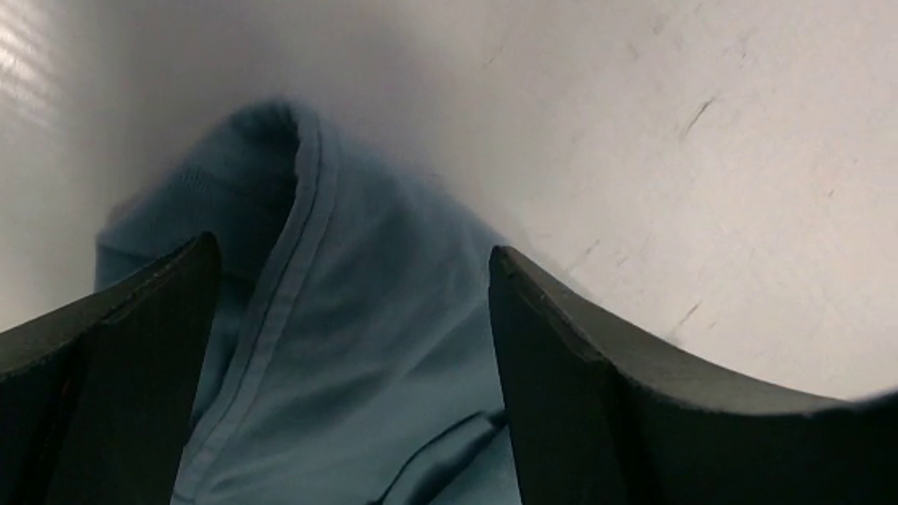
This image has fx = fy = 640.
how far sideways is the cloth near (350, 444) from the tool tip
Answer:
Left by 2 mm.
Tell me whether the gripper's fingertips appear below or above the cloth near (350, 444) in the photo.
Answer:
Above.
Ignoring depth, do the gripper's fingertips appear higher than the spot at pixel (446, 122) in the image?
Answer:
No.
